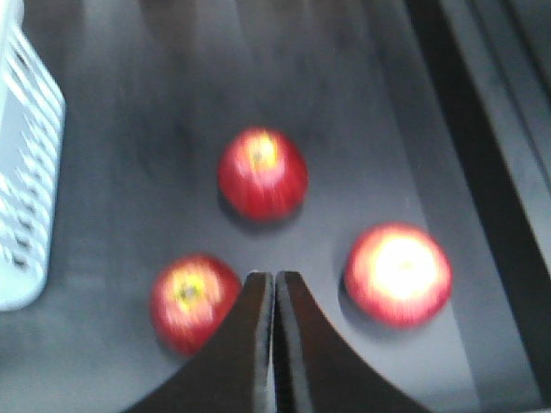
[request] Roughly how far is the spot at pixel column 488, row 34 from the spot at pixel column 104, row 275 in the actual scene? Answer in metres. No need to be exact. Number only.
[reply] 0.39
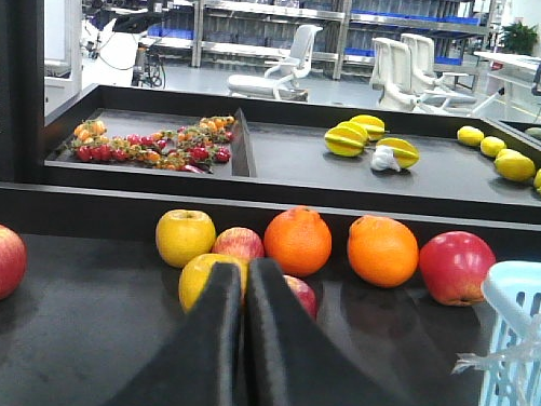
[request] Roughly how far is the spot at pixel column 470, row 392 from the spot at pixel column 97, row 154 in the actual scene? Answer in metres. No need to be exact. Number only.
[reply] 0.79
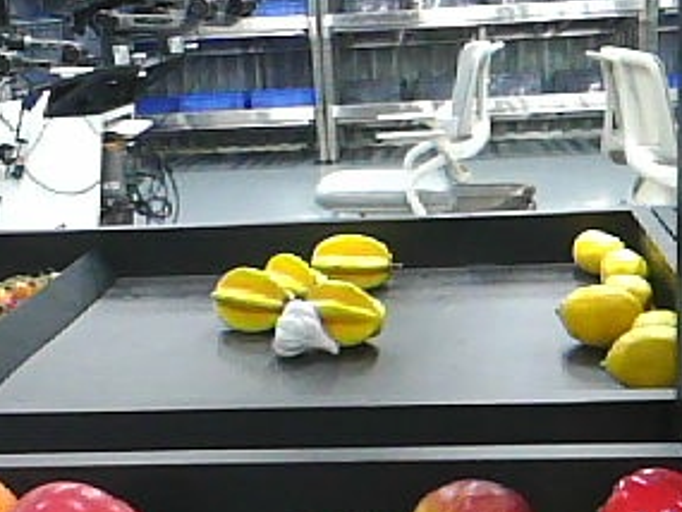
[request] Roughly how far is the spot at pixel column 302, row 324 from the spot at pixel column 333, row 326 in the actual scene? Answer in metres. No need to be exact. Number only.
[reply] 0.03
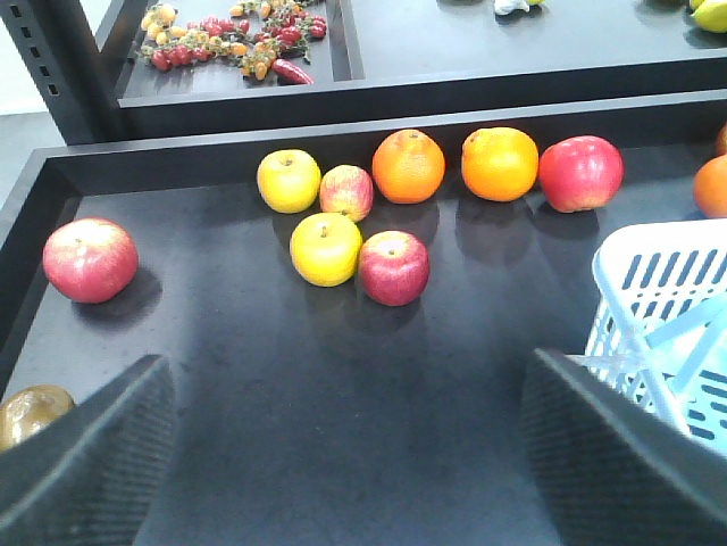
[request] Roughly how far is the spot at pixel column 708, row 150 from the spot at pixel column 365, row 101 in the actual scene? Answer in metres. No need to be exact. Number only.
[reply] 0.47
